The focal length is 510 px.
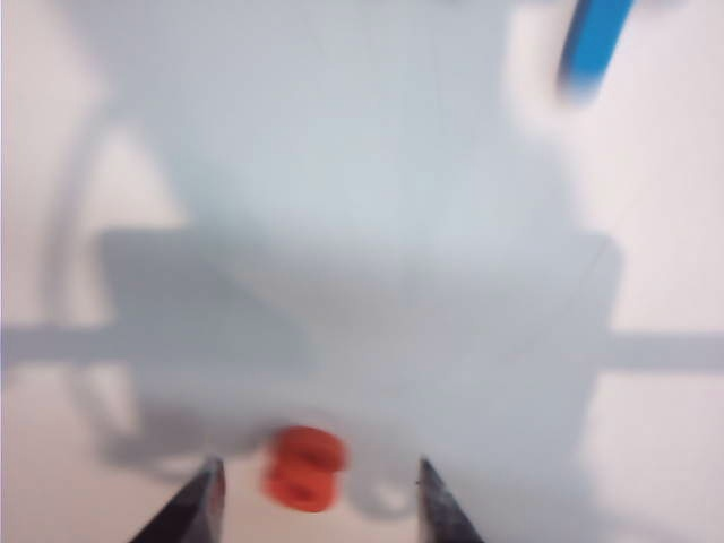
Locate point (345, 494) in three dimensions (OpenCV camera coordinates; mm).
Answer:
(-6, 63, 145)

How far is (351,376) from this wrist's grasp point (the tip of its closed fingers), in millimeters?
35

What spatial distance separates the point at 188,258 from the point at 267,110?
1.50 inches

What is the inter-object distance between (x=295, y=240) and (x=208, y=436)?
0.062 metres

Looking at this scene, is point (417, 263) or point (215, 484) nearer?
point (215, 484)

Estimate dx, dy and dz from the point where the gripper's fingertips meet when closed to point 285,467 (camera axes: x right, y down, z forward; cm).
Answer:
(-1.3, 1.4, 3.9)

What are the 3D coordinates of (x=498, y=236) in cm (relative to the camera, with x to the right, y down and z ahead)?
(2.9, -0.7, 11.3)

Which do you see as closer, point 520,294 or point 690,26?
point 690,26

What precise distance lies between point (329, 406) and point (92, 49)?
0.094m

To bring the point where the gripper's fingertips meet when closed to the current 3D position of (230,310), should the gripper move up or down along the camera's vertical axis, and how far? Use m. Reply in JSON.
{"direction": "up", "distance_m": 0.028}

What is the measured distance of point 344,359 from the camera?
12.7 cm

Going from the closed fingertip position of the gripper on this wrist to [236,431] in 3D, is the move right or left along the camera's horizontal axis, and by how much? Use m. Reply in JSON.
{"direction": "left", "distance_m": 0.026}

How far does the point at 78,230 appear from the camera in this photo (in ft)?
0.370

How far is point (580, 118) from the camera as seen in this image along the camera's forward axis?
0.102 metres

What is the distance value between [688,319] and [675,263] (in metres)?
0.016

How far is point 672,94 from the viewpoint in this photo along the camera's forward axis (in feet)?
0.327

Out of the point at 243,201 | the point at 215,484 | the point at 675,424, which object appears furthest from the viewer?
the point at 675,424

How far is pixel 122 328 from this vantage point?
123 mm

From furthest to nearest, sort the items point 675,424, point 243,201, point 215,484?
1. point 675,424
2. point 243,201
3. point 215,484

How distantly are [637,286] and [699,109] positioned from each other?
0.130ft

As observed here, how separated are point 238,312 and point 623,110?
9.3 cm

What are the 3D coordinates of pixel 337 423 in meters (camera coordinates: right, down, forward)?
(-0.008, 0.040, 0.135)

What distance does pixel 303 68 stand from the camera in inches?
3.85

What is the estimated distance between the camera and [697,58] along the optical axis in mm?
97

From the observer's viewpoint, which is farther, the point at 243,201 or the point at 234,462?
the point at 234,462

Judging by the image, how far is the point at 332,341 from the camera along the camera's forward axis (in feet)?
0.409

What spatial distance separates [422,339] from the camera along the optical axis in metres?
0.125
